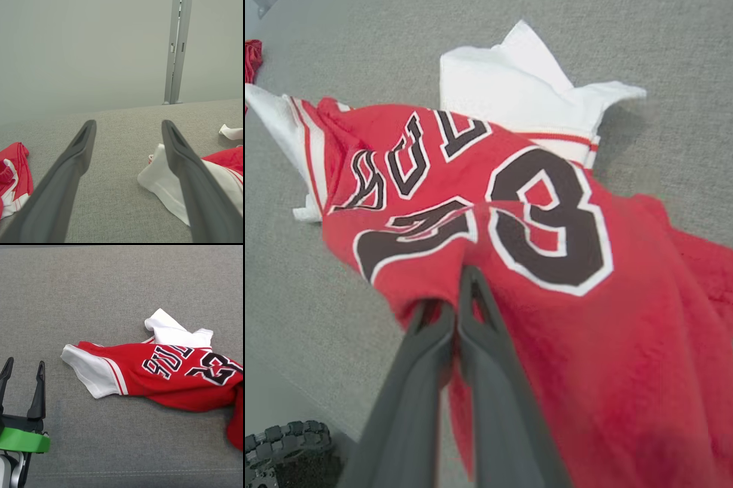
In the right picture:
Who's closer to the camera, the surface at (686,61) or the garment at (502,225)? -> the garment at (502,225)
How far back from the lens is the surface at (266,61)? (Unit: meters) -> 0.453 m
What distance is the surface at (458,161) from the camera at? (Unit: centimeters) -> 19.7 cm
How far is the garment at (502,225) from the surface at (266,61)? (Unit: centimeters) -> 49.0 cm
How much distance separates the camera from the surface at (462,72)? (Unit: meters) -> 0.229 m
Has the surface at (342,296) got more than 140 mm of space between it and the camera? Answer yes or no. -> yes
